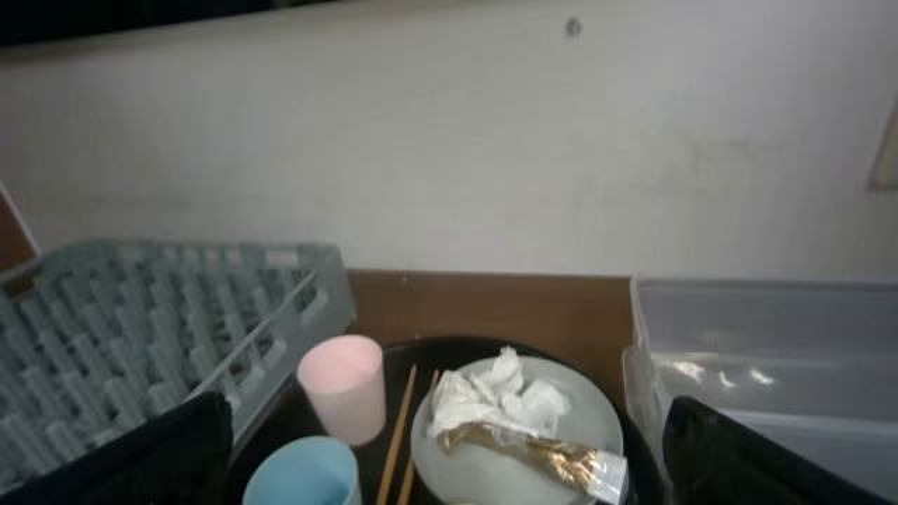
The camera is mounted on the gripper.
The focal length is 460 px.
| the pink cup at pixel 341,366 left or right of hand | Left. |
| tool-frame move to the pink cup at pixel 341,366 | Left by 9.9 cm / down by 20.4 cm / forward by 27.1 cm. |
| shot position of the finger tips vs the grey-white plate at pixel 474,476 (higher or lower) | Higher. |
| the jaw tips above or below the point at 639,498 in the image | Above. |
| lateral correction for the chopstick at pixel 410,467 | Left. |
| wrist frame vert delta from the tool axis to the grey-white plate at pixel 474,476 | Down by 26.9 cm. |
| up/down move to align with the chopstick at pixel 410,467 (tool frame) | Down by 27.2 cm. |
